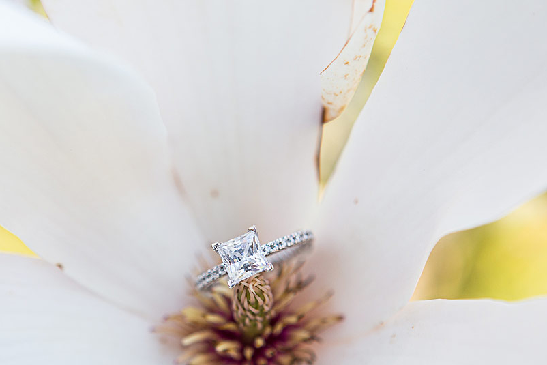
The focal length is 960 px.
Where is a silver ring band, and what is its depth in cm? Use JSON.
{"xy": [268, 252], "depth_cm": 14.5}
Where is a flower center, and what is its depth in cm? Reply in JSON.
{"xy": [253, 331], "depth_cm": 15.7}
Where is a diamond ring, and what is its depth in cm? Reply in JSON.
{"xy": [251, 256], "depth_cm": 14.4}
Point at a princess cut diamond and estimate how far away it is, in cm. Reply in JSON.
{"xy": [243, 257], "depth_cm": 14.4}
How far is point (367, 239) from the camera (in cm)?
14.0
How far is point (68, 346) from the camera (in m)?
0.143
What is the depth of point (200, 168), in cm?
15.0
